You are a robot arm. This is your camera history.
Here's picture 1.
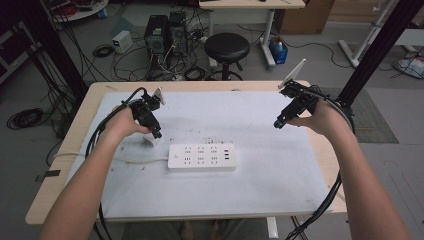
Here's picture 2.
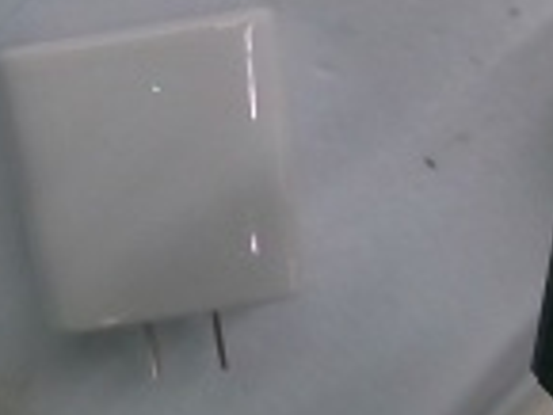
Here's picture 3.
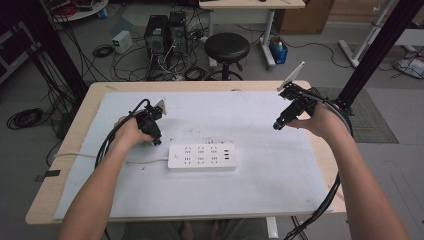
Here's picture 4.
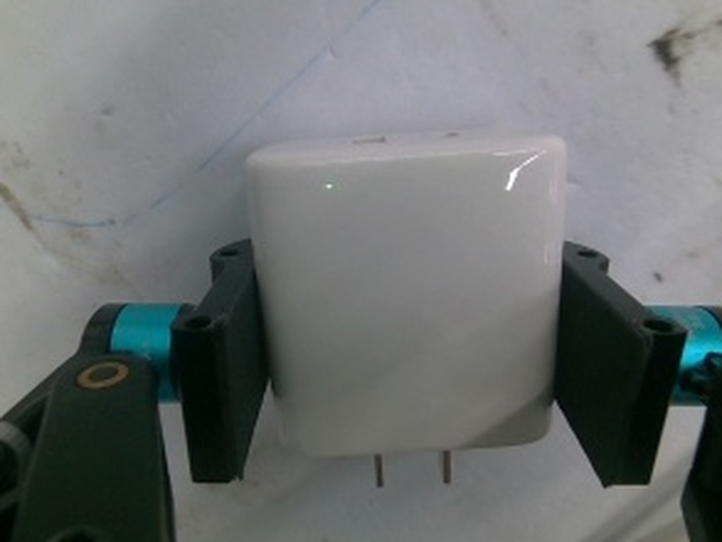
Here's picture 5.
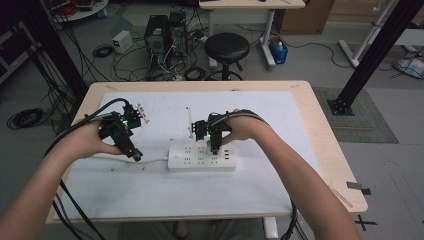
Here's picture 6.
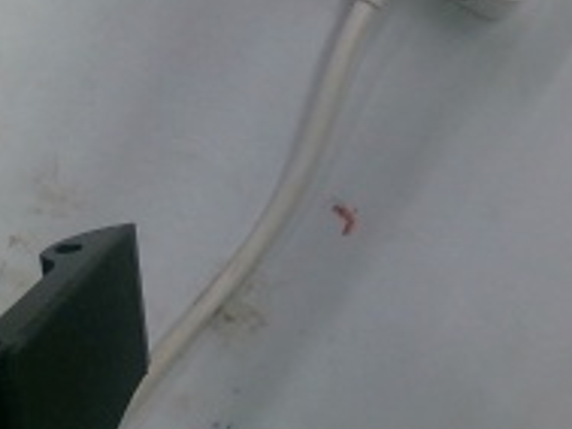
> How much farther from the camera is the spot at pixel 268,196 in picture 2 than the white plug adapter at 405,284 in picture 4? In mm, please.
90 mm
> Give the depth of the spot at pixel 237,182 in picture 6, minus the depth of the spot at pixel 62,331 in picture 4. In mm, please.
122 mm
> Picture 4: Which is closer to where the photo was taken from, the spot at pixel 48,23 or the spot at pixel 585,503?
the spot at pixel 48,23
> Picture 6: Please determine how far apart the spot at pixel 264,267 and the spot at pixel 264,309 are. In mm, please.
approx. 16 mm
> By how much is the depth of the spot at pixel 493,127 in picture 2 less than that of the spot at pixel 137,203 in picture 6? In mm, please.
72 mm
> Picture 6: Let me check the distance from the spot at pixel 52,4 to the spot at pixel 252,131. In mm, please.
approx. 80 mm
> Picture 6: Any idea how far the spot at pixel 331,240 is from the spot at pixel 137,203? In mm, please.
approx. 70 mm
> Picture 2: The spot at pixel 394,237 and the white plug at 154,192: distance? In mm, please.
approx. 49 mm
